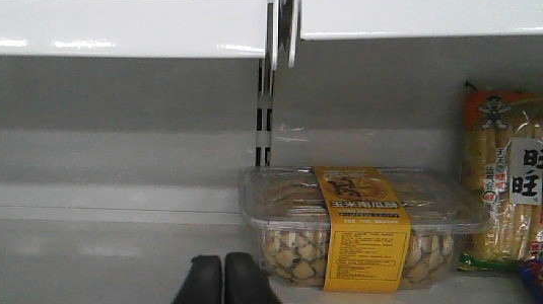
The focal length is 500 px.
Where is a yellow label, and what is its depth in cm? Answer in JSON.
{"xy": [370, 222], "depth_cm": 45.6}
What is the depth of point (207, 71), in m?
0.587
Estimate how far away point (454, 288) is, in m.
0.511
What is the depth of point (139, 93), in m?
0.603
